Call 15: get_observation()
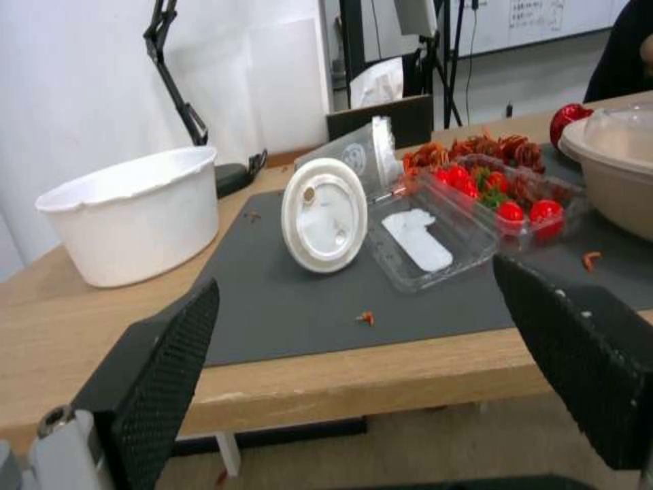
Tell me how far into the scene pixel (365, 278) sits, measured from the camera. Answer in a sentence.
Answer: Pixel (365, 278) sits 336 millimeters from the camera.
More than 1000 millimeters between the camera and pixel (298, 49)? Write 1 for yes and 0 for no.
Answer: 0
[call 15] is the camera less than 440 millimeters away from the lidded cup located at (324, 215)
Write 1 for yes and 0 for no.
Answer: 1
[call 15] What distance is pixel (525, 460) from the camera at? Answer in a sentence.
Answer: Pixel (525, 460) lies at roughly 966 millimeters from the camera.
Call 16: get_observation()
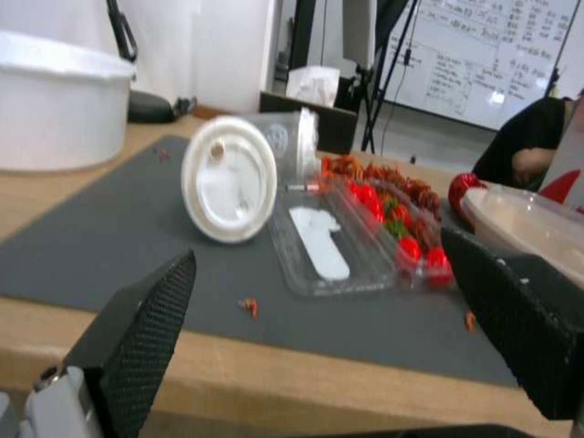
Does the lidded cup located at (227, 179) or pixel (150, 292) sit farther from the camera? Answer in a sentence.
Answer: Given the lidded cup located at (227, 179) and pixel (150, 292), the farther one from the lens is the lidded cup located at (227, 179).
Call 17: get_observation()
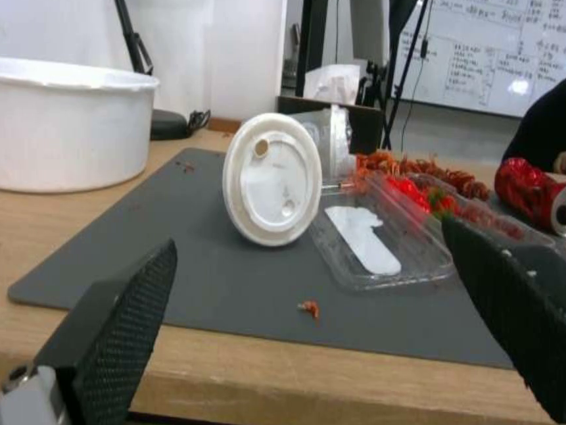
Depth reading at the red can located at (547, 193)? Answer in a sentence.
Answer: The camera depth at the red can located at (547, 193) is 427 millimeters.
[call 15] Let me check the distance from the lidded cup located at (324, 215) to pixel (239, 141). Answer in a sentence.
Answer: The lidded cup located at (324, 215) and pixel (239, 141) sit about 579 millimeters from each other.
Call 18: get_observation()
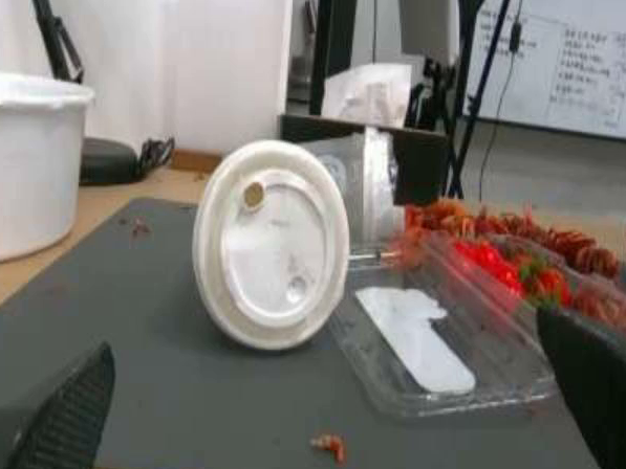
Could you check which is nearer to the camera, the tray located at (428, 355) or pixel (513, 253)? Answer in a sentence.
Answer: Looking at the tray located at (428, 355) and pixel (513, 253), what sits nearer the lens is the tray located at (428, 355).
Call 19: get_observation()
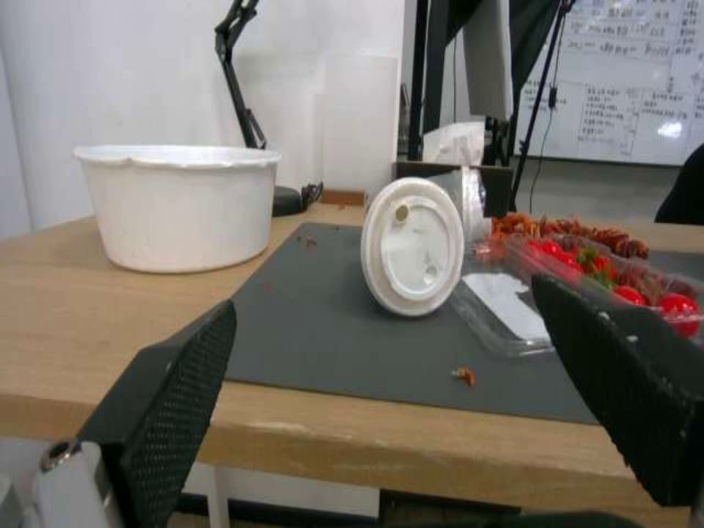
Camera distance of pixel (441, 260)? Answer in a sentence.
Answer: The camera is separated from pixel (441, 260) by 300 millimeters.
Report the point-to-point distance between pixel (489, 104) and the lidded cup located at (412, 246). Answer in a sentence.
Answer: The vector from pixel (489, 104) to the lidded cup located at (412, 246) has a length of 1247 millimeters.
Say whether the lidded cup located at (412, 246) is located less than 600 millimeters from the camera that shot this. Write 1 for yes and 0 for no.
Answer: 1
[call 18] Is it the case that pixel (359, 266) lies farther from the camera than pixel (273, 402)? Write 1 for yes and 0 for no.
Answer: 1
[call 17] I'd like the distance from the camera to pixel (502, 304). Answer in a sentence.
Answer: From the lens, pixel (502, 304) is about 88 millimeters away.
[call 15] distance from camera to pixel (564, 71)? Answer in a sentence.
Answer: By my estimate, pixel (564, 71) is 2470 millimeters from the camera.
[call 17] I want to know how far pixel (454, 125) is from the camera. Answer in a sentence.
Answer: The distance between the lens and pixel (454, 125) is 2632 millimeters.
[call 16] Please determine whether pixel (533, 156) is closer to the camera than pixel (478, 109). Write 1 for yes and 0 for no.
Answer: 1
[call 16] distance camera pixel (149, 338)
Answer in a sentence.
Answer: Pixel (149, 338) appears at a camera distance of 84 millimeters.
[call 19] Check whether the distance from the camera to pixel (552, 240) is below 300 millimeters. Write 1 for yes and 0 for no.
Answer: 0
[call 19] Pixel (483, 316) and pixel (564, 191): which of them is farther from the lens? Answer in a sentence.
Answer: Of pixel (483, 316) and pixel (564, 191), the one farther from the camera is pixel (564, 191).
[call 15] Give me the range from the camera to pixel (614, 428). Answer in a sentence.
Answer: In camera coordinates, pixel (614, 428) has a depth of 71 millimeters.
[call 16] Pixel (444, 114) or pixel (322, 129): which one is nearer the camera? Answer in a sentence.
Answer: For pixel (444, 114) versus pixel (322, 129), closer to the camera is pixel (322, 129).
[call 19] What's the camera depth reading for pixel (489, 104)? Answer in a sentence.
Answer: Measured from the camera, pixel (489, 104) is 1356 millimeters away.
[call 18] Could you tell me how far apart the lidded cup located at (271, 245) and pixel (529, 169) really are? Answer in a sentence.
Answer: The Euclidean distance from the lidded cup located at (271, 245) to pixel (529, 169) measures 2720 millimeters.
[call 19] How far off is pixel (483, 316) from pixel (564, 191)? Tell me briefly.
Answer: Straight-line distance, pixel (564, 191) to pixel (483, 316): 2673 millimeters.
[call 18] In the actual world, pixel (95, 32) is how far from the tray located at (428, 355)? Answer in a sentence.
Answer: A straight line from pixel (95, 32) to the tray located at (428, 355) would be 658 millimeters long.
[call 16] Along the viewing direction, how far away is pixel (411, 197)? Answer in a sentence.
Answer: Pixel (411, 197) lies at roughly 494 millimeters from the camera.
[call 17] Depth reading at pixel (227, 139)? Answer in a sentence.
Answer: From the lens, pixel (227, 139) is about 672 millimeters away.
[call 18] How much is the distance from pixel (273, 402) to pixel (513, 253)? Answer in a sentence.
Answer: Measured point to point, pixel (273, 402) and pixel (513, 253) are 286 millimeters apart.
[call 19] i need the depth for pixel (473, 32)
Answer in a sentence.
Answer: Pixel (473, 32) appears at a camera distance of 1364 millimeters.
